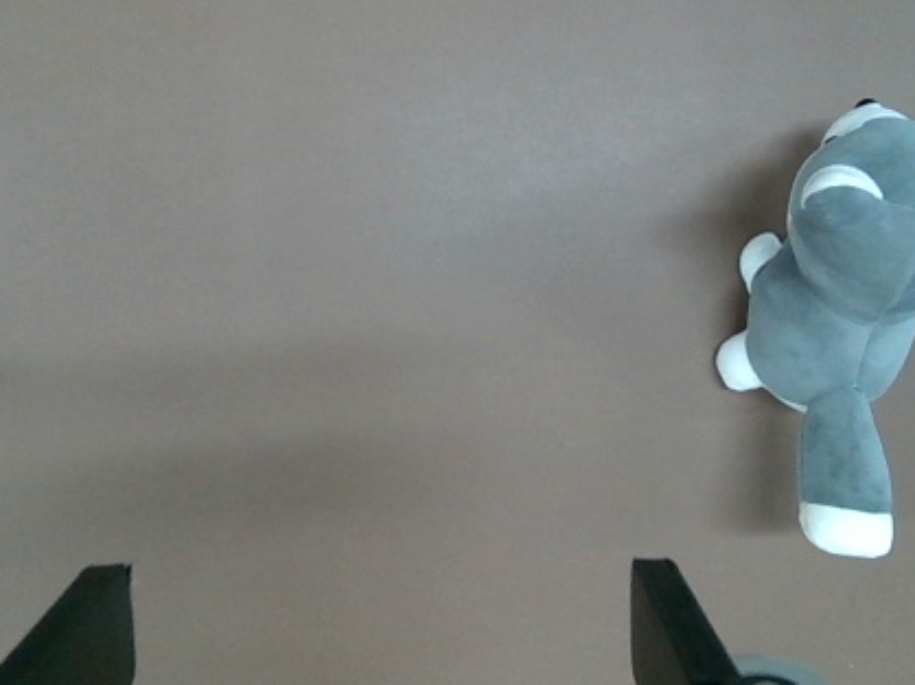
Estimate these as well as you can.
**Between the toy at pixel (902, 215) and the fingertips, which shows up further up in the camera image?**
the toy at pixel (902, 215)

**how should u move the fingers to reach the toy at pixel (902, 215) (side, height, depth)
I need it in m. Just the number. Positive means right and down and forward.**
[0.262, -0.054, 0.293]

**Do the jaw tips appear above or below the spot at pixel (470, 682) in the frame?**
above

